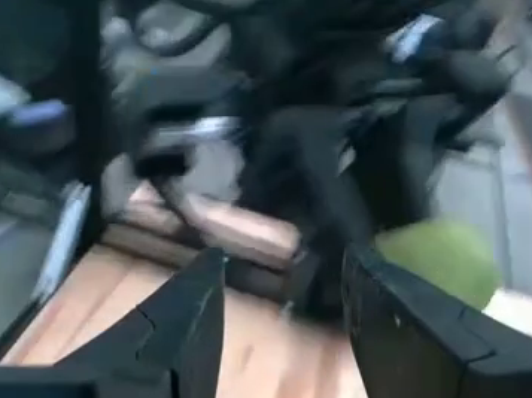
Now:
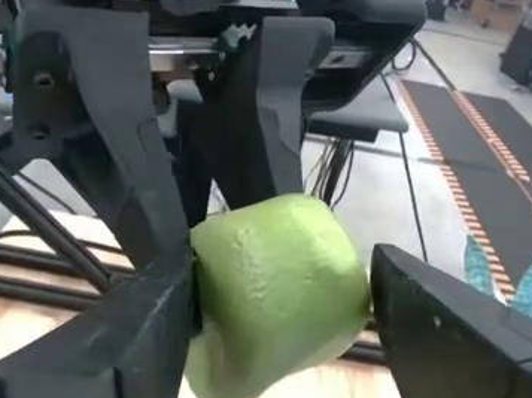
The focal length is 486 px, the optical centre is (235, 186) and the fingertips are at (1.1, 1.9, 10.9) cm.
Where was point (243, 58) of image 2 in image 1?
[391, 123]
